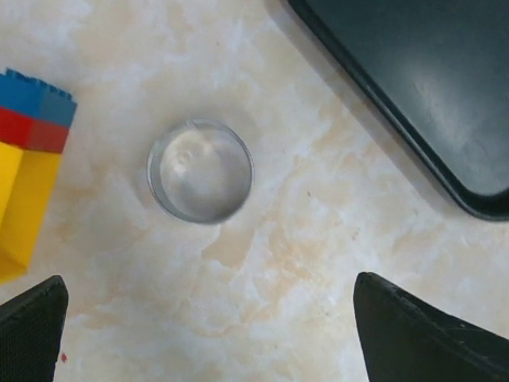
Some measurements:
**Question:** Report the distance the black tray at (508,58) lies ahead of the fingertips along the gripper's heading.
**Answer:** 21.3 centimeters

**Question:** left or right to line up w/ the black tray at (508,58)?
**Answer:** right

